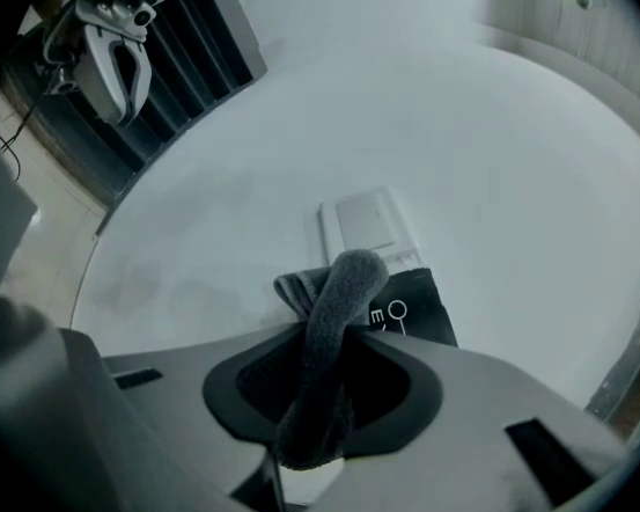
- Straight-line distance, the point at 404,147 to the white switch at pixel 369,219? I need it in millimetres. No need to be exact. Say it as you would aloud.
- one hundred forty millimetres
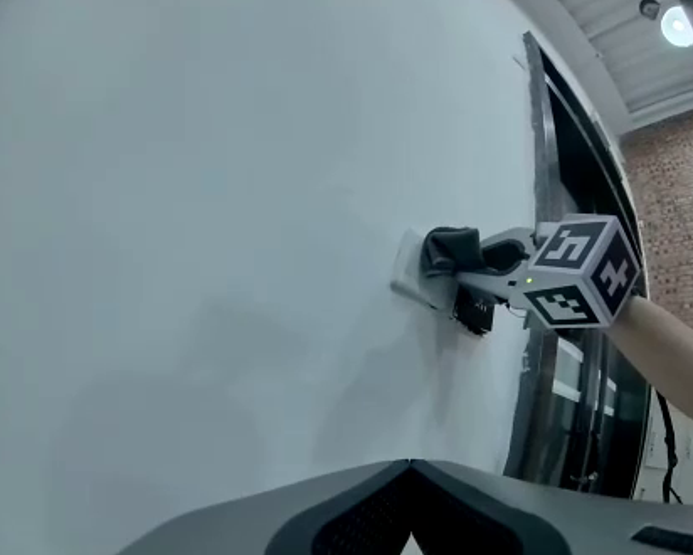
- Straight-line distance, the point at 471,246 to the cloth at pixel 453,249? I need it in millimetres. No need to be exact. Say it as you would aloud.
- twenty-three millimetres
